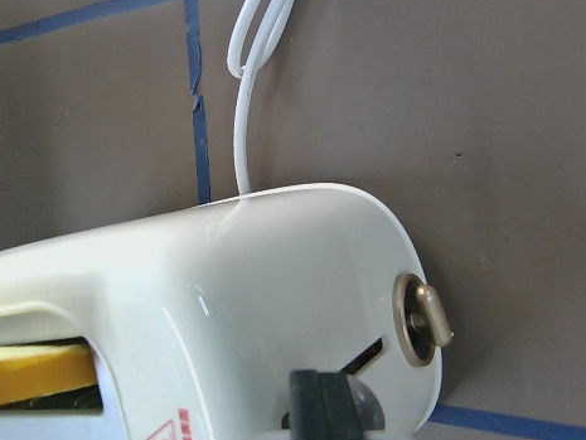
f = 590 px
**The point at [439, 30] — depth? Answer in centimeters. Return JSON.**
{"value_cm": 27.6}

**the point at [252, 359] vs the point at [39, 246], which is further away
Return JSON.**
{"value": "point at [39, 246]"}

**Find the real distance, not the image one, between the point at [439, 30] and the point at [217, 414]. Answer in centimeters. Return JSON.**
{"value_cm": 20.3}

